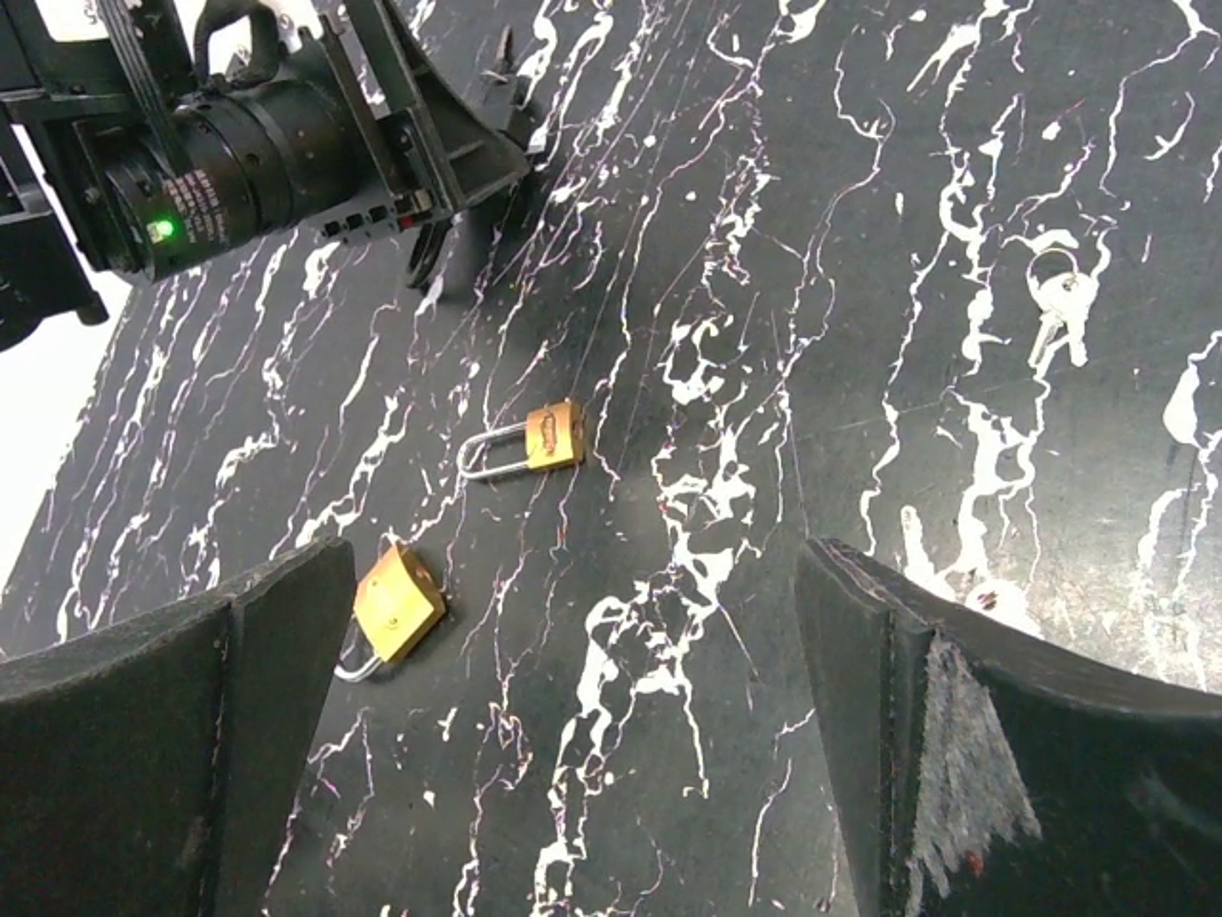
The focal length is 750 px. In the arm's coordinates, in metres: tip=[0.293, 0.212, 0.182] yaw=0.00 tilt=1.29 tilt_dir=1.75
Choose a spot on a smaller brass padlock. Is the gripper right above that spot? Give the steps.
Smaller brass padlock: at (554, 428)
Spot straight below the gripper: (815, 642)
Gap right in the picture ≈ -0.110 m
Gap up in the picture ≈ 0.105 m
Picture right, in the arm's axes = (cos(yaw), sin(yaw)) = (cos(0.00), sin(0.00)) = (1.000, 0.000)
Picture up, in the arm's axes = (-sin(yaw), cos(yaw)) = (0.000, 1.000)
Move = gap right × picture right + gap up × picture up = -0.110 × (1.000, 0.000) + 0.105 × (0.000, 1.000) = (-0.110, 0.105) m
Goal = tip + move = (0.293, 0.212) + (-0.110, 0.105) = (0.183, 0.317) m
Distance to move = √((-0.110)² + 0.105²) = 0.152 m
Lined up (within 0.02 m)? 0.152 ≥ 0.02, so no
